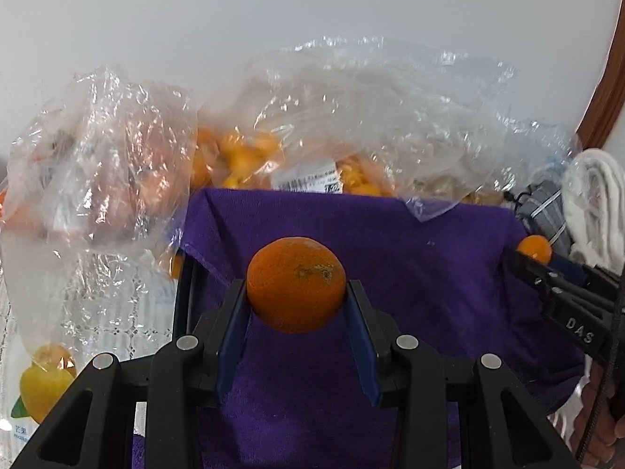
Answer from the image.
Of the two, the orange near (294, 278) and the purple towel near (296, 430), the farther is the purple towel.
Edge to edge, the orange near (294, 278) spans 4 centimetres.
